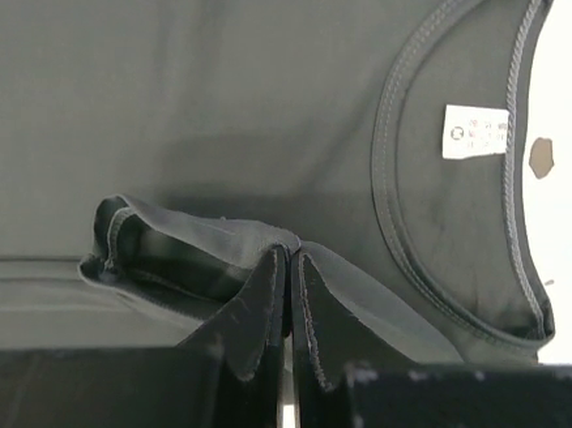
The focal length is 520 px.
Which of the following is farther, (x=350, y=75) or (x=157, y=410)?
(x=350, y=75)

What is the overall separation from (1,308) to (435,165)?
0.242 meters

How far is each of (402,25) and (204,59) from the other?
9.6 cm

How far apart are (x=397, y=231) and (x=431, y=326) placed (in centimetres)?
5.3

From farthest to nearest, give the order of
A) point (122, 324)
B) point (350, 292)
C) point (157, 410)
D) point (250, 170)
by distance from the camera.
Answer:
point (122, 324), point (250, 170), point (350, 292), point (157, 410)

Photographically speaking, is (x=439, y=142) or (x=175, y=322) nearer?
(x=439, y=142)

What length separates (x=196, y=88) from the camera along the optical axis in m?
0.251

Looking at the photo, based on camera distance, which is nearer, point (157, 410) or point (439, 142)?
point (157, 410)

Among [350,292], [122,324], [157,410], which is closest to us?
[157,410]

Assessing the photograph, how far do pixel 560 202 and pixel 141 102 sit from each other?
214 mm

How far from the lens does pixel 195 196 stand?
26.2 cm

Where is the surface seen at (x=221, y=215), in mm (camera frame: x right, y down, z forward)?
(-33, 1, 263)

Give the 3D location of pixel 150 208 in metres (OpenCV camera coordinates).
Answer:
(-0.064, -0.003, 0.244)

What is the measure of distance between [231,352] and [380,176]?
0.190 meters

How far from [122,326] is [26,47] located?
0.152m

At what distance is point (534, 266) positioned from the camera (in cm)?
26.0

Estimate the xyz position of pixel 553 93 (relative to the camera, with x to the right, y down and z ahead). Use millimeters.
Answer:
(128, -58, 242)

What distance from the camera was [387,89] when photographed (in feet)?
0.807

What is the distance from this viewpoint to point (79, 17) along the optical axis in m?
0.247

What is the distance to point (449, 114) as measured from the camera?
246 millimetres

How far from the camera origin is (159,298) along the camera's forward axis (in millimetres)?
263

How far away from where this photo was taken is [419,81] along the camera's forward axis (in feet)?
0.802

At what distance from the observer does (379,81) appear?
0.805 ft
